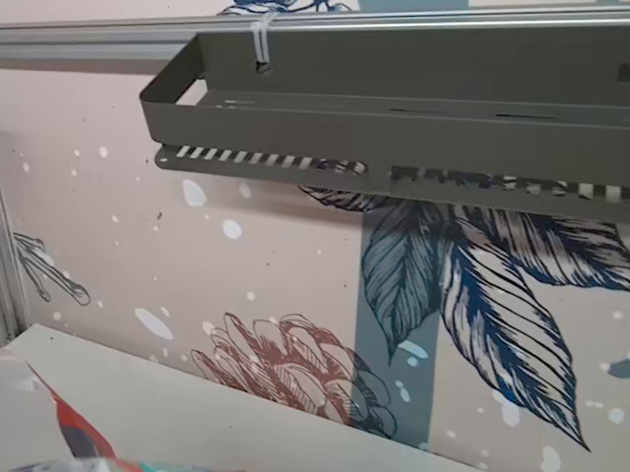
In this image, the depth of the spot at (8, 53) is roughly 64.1 cm.
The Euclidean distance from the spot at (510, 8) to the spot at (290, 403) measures 47.4 cm.
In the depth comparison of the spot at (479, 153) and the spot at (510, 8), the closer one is the spot at (479, 153).
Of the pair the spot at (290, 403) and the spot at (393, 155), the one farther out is the spot at (290, 403).
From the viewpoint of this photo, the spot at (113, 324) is 79.8 cm away.
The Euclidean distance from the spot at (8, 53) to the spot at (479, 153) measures 56.1 cm.
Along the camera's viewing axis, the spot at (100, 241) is 75.1 cm out.
